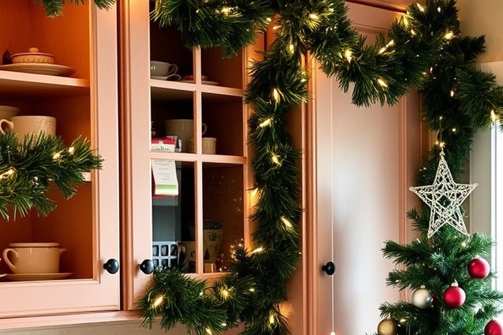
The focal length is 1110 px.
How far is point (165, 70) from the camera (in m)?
3.068
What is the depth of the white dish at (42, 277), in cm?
277.1
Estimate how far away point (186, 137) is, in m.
3.121
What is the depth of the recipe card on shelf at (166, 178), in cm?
304.9
